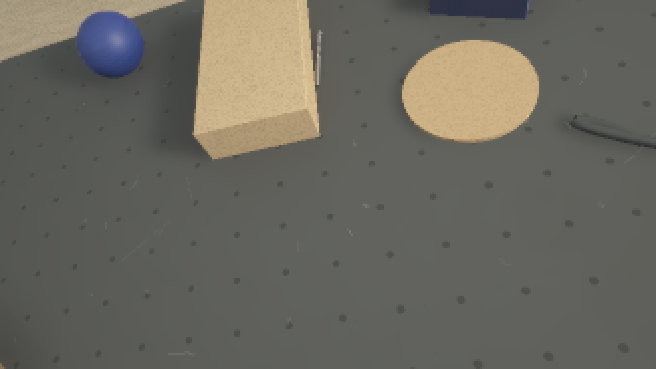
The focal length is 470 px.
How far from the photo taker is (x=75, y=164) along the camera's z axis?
1.429ft

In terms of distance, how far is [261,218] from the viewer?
1.174 ft

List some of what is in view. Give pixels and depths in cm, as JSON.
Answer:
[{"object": "box", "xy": [255, 69], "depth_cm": 38.3}, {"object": "coaster", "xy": [471, 91], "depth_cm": 36.6}]

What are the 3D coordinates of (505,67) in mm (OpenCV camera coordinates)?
(132, -89, 370)

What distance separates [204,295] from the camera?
337 mm

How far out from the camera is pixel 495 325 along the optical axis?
287 millimetres

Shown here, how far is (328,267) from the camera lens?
32.7cm

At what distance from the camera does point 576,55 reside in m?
0.365

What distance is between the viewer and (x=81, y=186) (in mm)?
419

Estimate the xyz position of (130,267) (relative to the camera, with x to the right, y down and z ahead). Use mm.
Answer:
(-160, 66, 363)

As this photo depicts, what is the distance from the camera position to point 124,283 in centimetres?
35.7
